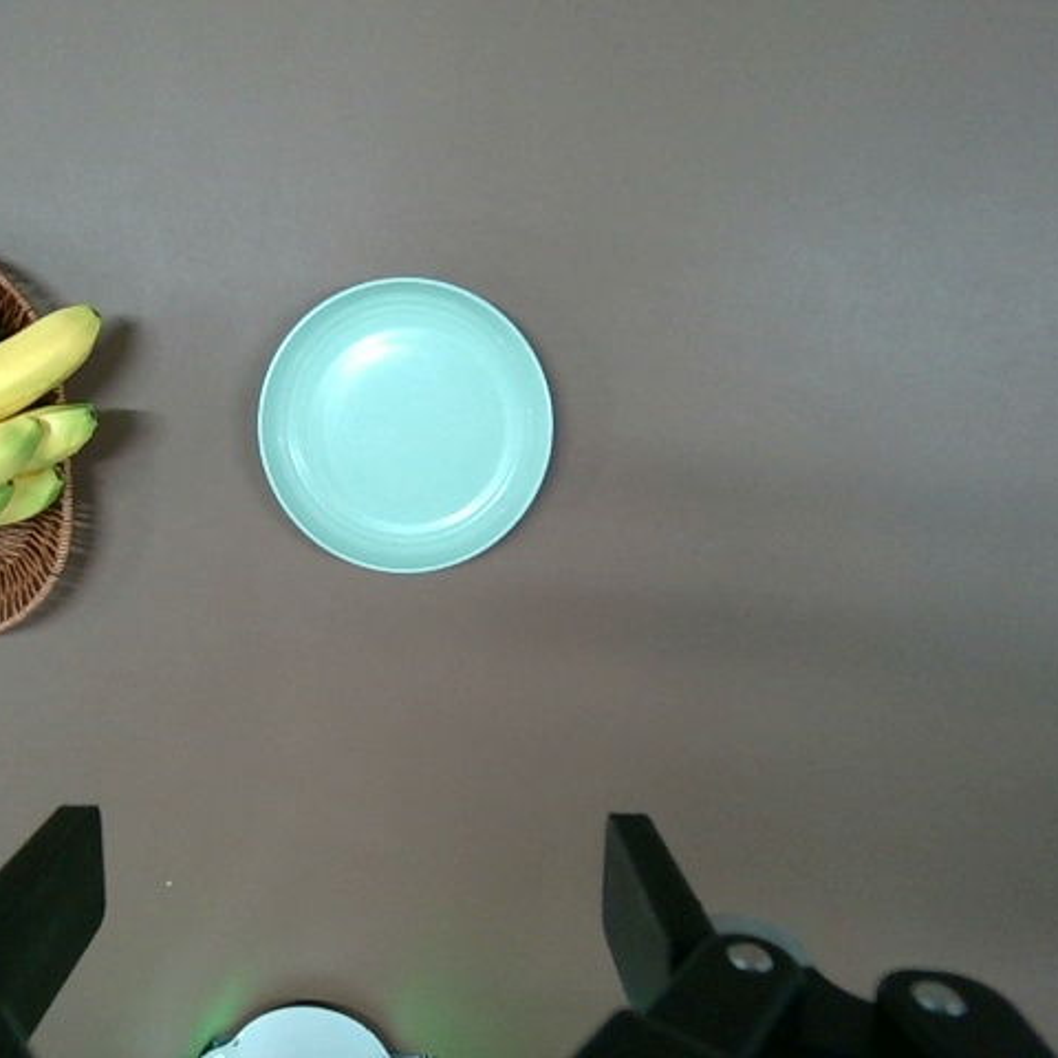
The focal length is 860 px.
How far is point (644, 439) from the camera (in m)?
0.595
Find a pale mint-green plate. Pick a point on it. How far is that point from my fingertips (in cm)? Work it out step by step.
Where the fingertips would meet: pixel (354, 861), depth ~ 16.4 cm
Pale mint-green plate: pixel (404, 402), depth ~ 59.3 cm
Ahead = object depth - fingertip depth = 59.3 - 16.4 = 42.9 cm
Right of the fingertips ~ 0.8 cm
Down from the fingertips ~ -15.7 cm
Distance = sqrt(ahead**2 + right**2 + down**2) = sqrt(42.9**2 + 0.8**2 + (-15.7)**2) = 45.7 cm
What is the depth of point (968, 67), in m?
0.536
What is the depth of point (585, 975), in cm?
69.3
